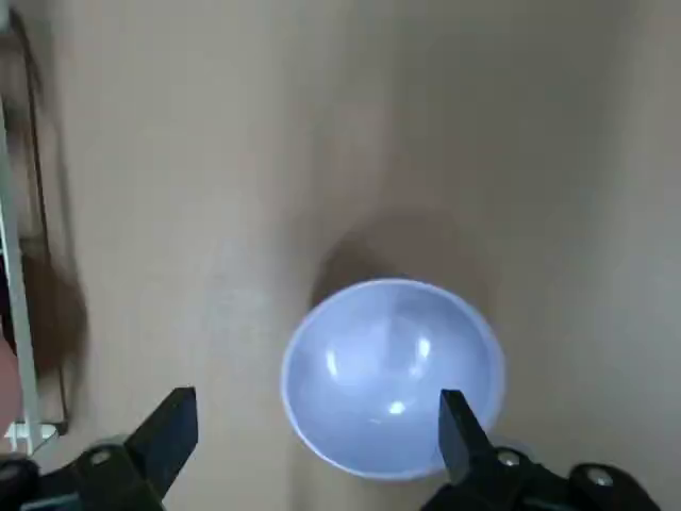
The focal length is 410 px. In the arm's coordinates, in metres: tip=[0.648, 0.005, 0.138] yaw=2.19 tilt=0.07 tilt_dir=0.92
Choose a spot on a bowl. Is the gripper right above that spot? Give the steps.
Bowl: at (372, 357)
Where the gripper would land: (328, 310)
Offset right in the image ≈ 0.030 m
Offset up in the image ≈ -0.042 m
Image right, in the arm's axes = (cos(yaw), sin(yaw)) = (cos(2.19), sin(2.19)) = (-0.580, 0.814)
Image up, in the arm's axes = (-sin(yaw), cos(yaw)) = (-0.814, -0.580)
Move = offset right × image right + offset up × image up = 0.030 × (-0.580, 0.814) + (-0.042) × (-0.814, -0.580) = (0.017, 0.049) m
New position = tip + move = (0.648, 0.005) + (0.017, 0.049) = (0.665, 0.054) m
Length of the move = √(0.017² + 0.049²) = 0.052 m
Lined up (within 0.02 m)? 0.052 ≥ 0.02, so no
